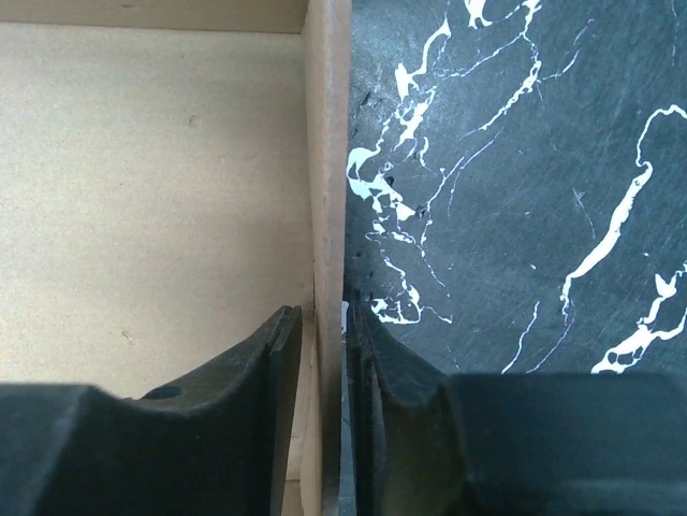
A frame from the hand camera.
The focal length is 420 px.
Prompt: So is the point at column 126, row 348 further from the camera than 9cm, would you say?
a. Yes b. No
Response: a

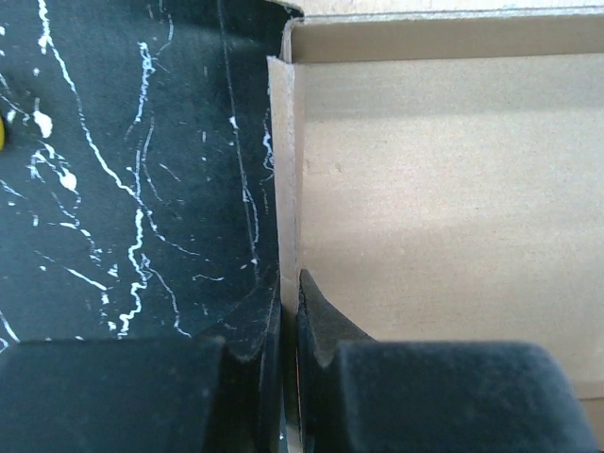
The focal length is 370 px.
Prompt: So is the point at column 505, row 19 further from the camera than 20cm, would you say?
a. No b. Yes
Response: a

